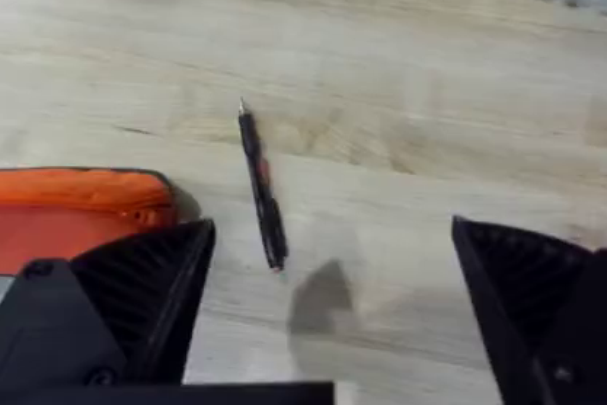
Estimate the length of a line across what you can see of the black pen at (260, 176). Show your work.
Actual size ~ 14.6 cm
Endpoints: (244, 100), (280, 270)
Apparent size = sqrt((280 - 244)**2 + (270 - 100)**2) = 174 px
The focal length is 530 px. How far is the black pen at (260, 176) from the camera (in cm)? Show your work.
Distance from the camera = focal length * actual size / apparent size = 530 * 14.6 / 174 = 44.5 cm
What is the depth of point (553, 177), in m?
0.413
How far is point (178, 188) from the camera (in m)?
0.432
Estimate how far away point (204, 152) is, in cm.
43.8
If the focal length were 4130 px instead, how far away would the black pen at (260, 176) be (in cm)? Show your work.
Distance from the camera = focal length * actual size / apparent size = 4130 * 14.6 / 174 = 346.5 cm
